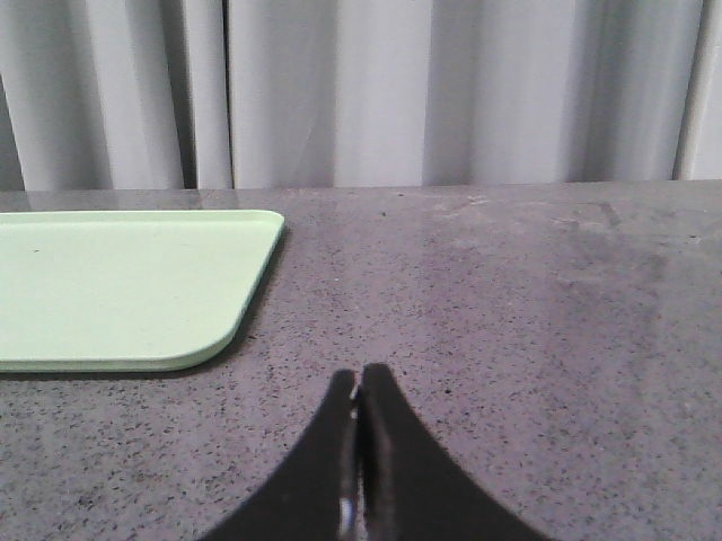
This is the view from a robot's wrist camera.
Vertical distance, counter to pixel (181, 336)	0.0 centimeters
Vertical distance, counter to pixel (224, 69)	13.5 centimeters
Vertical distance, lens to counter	17.0 centimeters
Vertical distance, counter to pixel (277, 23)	18.1 centimeters
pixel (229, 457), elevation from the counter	0.0 centimeters
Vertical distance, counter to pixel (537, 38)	15.9 centimeters
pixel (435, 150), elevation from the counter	3.8 centimeters
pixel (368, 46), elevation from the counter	15.6 centimeters
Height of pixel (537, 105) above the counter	8.8 centimeters
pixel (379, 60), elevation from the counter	14.1 centimeters
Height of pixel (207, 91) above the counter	11.2 centimeters
